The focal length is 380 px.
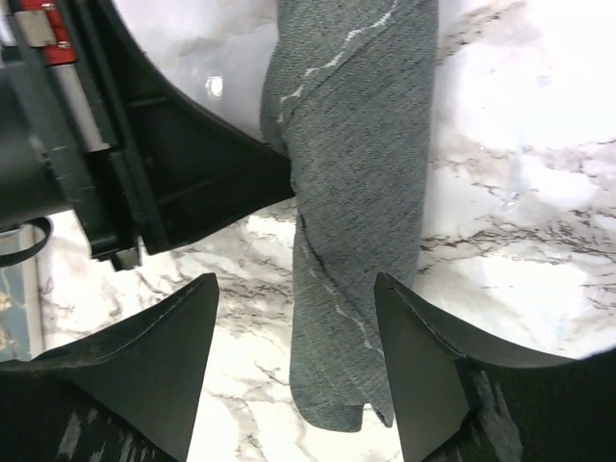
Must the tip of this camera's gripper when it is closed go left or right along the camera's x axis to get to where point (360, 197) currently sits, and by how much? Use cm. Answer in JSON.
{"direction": "right", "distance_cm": 2.8}

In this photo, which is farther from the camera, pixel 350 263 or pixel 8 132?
pixel 350 263

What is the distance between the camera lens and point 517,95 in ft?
0.56

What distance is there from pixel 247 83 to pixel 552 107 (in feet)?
0.50

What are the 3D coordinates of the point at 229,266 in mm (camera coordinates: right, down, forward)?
(-55, 22, 254)

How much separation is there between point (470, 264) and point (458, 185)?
0.139ft

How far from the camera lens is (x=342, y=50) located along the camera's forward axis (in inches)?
5.72

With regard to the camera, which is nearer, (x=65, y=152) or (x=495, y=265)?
(x=65, y=152)

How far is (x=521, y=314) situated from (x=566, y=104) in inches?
4.09

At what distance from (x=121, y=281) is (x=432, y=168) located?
247 mm

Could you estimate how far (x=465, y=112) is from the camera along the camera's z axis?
0.18 meters

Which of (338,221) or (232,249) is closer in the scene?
(338,221)

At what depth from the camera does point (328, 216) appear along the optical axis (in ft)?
0.55

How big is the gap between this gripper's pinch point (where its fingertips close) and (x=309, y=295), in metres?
0.04

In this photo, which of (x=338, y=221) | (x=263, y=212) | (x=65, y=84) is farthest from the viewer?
(x=263, y=212)

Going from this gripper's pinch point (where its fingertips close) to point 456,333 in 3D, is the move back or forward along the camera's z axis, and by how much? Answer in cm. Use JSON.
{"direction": "back", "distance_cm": 6.3}

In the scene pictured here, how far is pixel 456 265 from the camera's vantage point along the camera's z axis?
0.20 metres

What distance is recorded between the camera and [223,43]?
211mm

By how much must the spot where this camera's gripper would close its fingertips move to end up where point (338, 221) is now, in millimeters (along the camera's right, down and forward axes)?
(18, -25, 20)

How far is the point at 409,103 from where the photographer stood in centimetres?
15.3

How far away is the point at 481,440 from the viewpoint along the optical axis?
0.06m

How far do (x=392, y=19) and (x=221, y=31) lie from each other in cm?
11.1

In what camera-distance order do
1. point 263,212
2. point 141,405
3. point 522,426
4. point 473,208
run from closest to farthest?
point 522,426
point 141,405
point 473,208
point 263,212

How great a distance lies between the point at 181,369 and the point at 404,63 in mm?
134

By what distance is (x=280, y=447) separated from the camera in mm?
287

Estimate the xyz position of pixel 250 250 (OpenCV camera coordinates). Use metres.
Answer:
(-0.039, 0.011, 0.245)

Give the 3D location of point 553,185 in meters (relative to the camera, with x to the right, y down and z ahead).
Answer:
(0.113, -0.022, 0.174)
